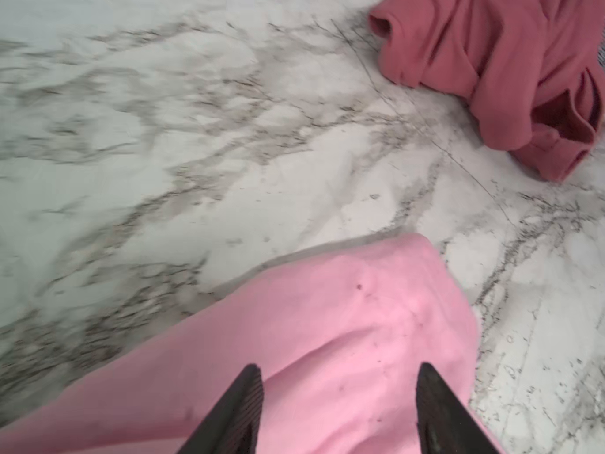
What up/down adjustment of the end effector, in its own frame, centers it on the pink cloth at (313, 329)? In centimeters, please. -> down: 6.3
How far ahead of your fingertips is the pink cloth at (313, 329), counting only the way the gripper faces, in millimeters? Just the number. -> 79
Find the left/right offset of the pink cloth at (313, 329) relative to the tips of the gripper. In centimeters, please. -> left: 1.3
